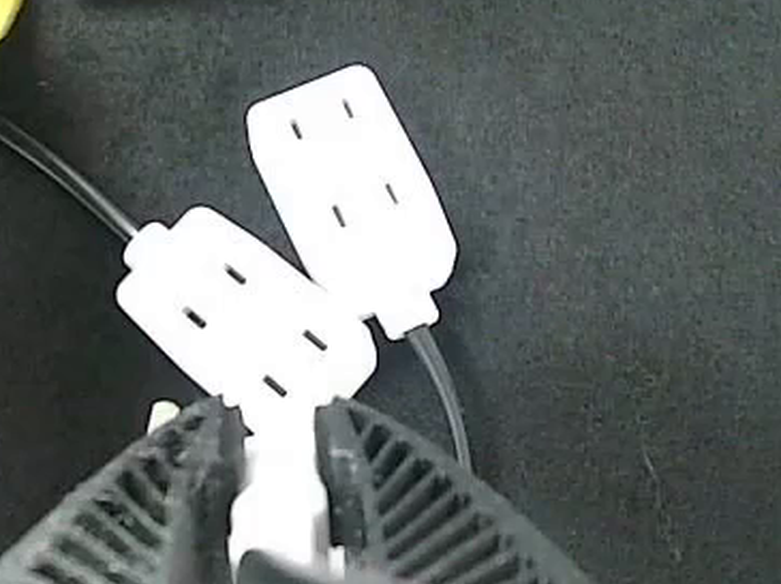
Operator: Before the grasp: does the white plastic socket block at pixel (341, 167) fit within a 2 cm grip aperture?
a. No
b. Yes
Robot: a.
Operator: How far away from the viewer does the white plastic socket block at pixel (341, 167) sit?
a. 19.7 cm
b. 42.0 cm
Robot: a.
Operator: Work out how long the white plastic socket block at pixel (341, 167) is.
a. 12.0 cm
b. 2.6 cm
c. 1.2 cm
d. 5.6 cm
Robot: d.
